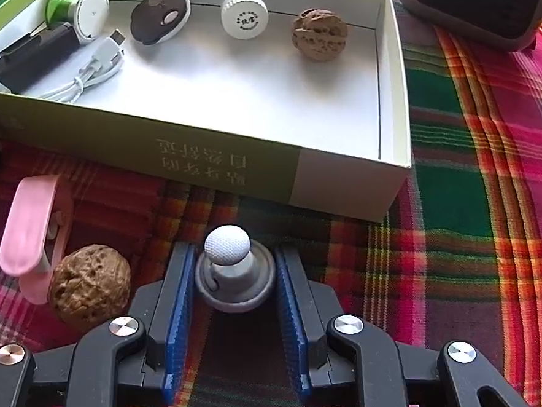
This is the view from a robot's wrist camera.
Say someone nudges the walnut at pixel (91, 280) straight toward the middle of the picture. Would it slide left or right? right
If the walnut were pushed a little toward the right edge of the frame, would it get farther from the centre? no
